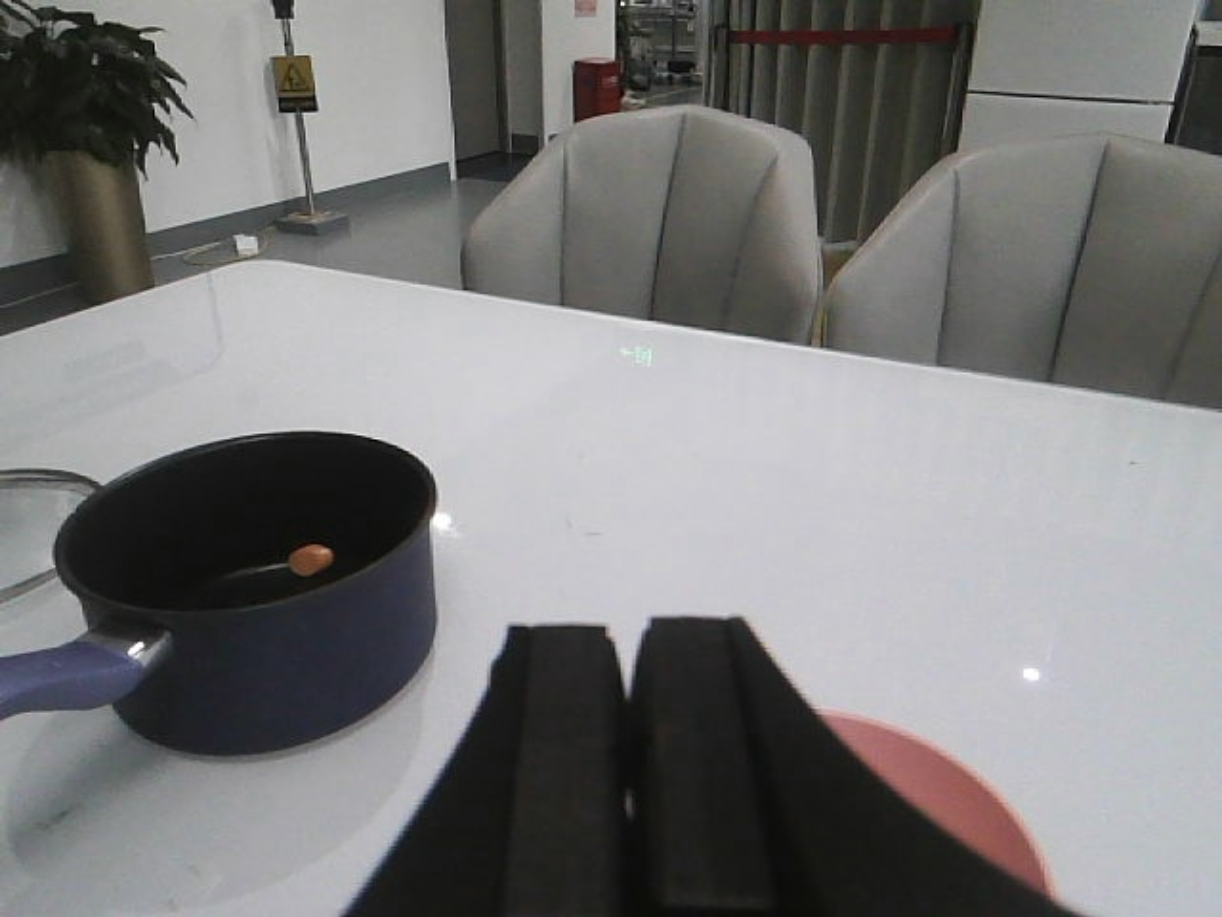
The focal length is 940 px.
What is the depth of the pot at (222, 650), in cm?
40.0
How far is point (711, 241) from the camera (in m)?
1.215
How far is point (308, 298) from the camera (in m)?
1.034
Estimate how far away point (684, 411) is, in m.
0.770
